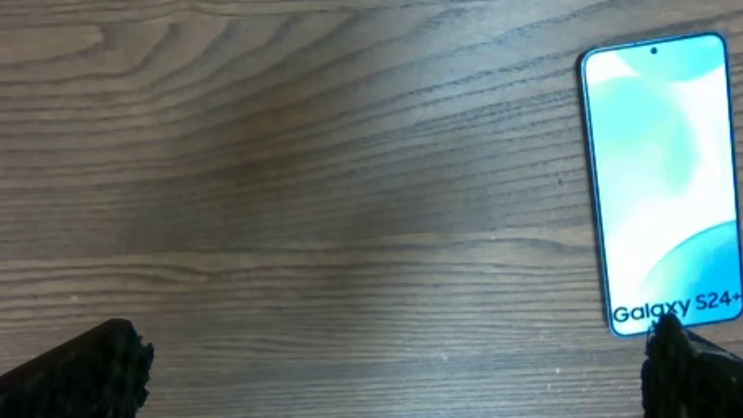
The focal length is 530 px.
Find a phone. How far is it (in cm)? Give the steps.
Position in the image: (655, 82)
Opposite edges: (593, 192), (736, 176)
Size in pixels = sqrt((736 - 593)^2 + (192 - 176)^2) = 144 px
Actual size ≈ 7.6 cm
Distance = focal length * actual size / size in pixels = 530 * 7.6 / 144 = 28.0 cm
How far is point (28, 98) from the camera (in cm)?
27.7
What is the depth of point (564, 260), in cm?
29.3
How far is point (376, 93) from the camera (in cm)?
27.9
